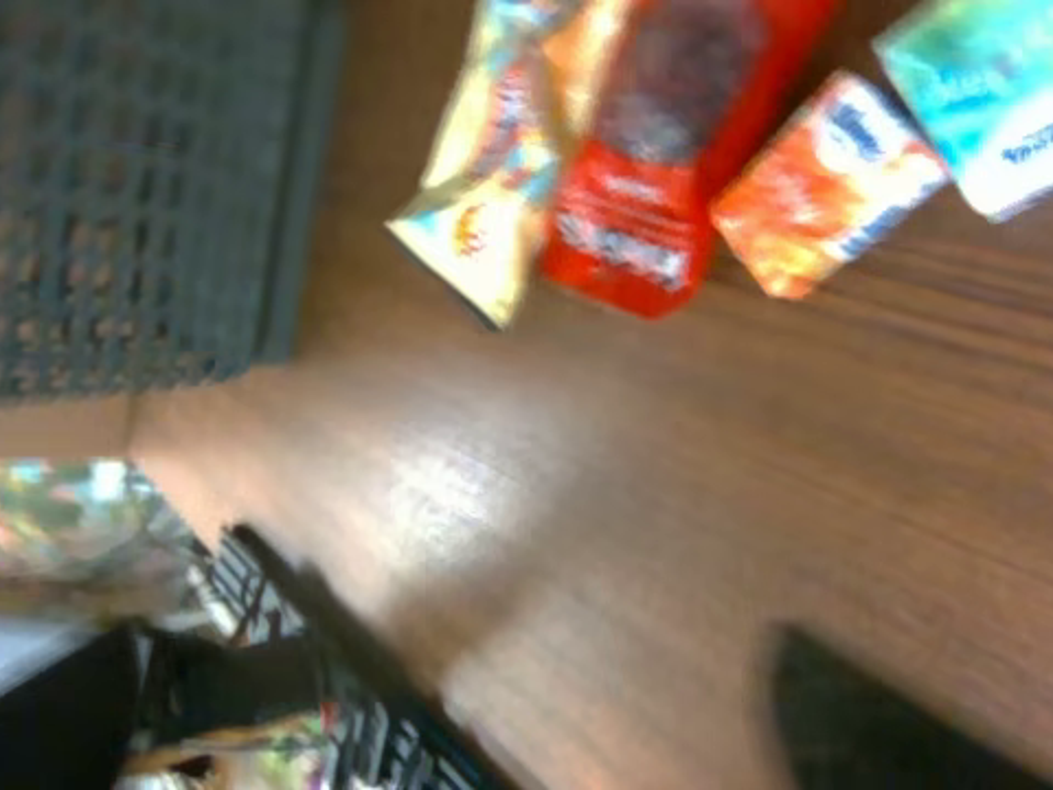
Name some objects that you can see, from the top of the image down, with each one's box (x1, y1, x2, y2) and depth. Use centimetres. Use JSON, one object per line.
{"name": "red snack package", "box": [542, 0, 838, 318], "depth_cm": 31.1}
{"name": "orange snack packet", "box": [713, 72, 948, 298], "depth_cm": 27.1}

